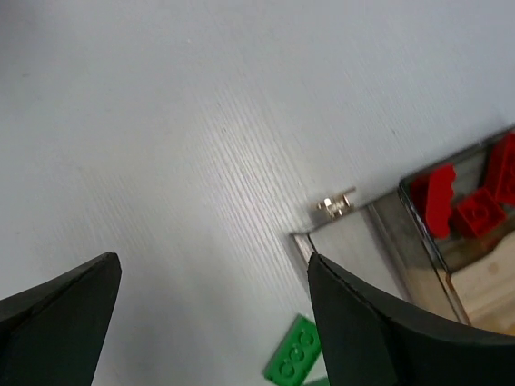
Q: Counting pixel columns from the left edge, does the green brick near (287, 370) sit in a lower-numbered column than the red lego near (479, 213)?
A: Yes.
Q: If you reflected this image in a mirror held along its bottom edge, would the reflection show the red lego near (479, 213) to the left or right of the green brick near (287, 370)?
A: Right.
